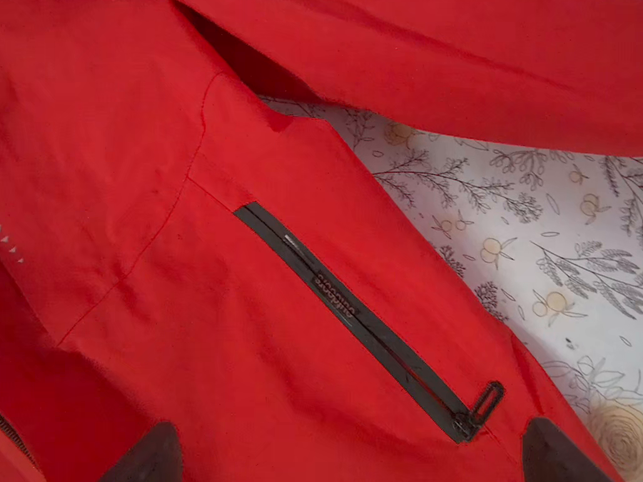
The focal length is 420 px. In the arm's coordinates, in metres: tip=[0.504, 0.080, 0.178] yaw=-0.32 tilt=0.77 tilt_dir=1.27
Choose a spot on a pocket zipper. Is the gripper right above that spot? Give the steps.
Pocket zipper: at (461, 421)
Where the gripper would land: (355, 391)
Error right in the picture: about 0.060 m
Error up in the picture: about -0.014 m
Picture right, in the arm's axes = (cos(yaw), sin(yaw)) = (cos(-0.32), sin(-0.32)) = (0.949, -0.315)
Picture up, in the arm's axes = (-sin(yaw), cos(yaw)) = (0.315, 0.949)
Move = error right * picture right + error up * picture up = 0.060 * (0.949, -0.315) + (-0.014) * (0.315, 0.949) = (0.053, -0.032) m
Target = tip + move = (0.504, 0.080) + (0.053, -0.032) = (0.557, 0.048) m
Distance to move = sqrt(0.053^2 + (-0.032)^2) = 0.062 m
Lined up (within 0.02 m)? 0.062 >= 0.02, so no
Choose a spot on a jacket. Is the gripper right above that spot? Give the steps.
Jacket: at (69, 252)
Where the gripper would land: (355, 391)
Error right in the picture: about -0.176 m
Error up in the picture: about 0.073 m
Picture right, in the arm's axes = (cos(yaw), sin(yaw)) = (cos(-0.32), sin(-0.32)) = (0.949, -0.315)
Picture up, in the arm's axes = (-sin(yaw), cos(yaw)) = (0.315, 0.949)
Move = error right * picture right + error up * picture up = -0.176 * (0.949, -0.315) + 0.073 * (0.315, 0.949) = (-0.144, 0.125) m
Target = tip + move = (0.504, 0.080) + (-0.144, 0.125) = (0.360, 0.205) m
Distance to move = sqrt((-0.144)^2 + 0.125^2) = 0.191 m
Lined up (within 0.02 m)? 0.191 >= 0.02, so no
